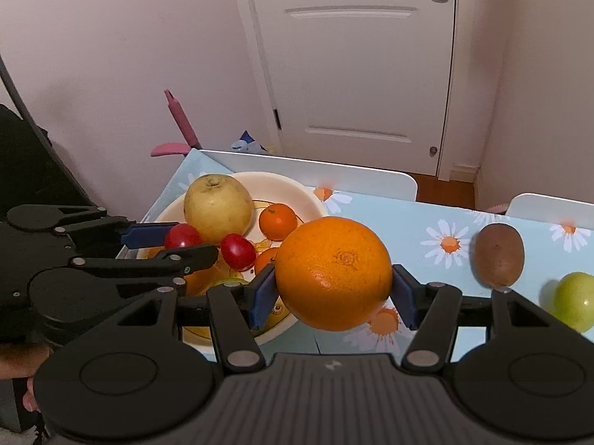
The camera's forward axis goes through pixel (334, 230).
With the camera at the origin and axes x right, y down, z forward, what are the coordinates of the apple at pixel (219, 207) in mm? [-104, 3, 269]
